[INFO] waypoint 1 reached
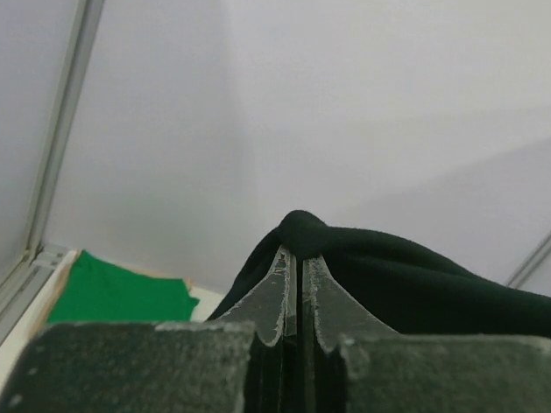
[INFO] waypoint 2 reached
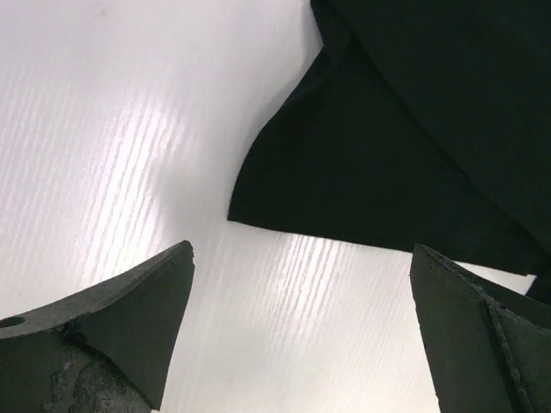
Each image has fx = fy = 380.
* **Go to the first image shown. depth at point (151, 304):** 75.2 centimeters
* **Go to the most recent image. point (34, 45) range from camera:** 19.0 centimeters
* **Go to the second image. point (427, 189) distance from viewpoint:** 23.3 centimeters
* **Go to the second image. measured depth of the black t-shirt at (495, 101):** 23.1 centimeters
